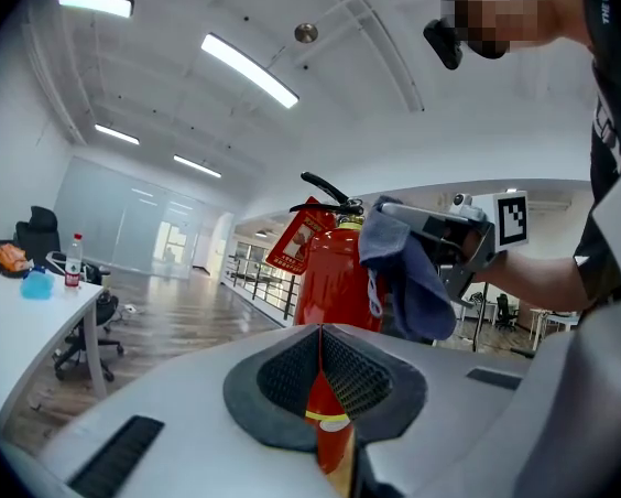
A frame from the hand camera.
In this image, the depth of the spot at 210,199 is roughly 4.62 m.
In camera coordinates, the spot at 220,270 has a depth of 4.93 m.
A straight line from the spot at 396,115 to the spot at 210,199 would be 5.17 m long.
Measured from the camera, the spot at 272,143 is 3.47 m away.
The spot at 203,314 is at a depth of 2.41 m.
